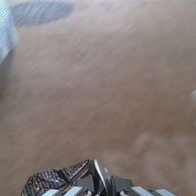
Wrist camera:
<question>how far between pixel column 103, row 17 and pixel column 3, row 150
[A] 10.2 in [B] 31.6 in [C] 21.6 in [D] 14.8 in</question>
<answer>C</answer>
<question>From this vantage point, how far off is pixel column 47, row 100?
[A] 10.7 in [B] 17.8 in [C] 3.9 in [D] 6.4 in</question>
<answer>B</answer>
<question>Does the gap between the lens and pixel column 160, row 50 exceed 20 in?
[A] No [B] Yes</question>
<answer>B</answer>
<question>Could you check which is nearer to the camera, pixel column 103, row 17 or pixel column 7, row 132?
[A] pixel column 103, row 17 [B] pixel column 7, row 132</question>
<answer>B</answer>
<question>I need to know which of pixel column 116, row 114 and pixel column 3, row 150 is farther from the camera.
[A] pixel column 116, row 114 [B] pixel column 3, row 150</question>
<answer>A</answer>
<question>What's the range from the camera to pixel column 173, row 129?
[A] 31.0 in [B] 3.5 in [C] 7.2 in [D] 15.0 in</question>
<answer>D</answer>
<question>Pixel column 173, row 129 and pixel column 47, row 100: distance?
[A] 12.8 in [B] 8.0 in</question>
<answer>B</answer>
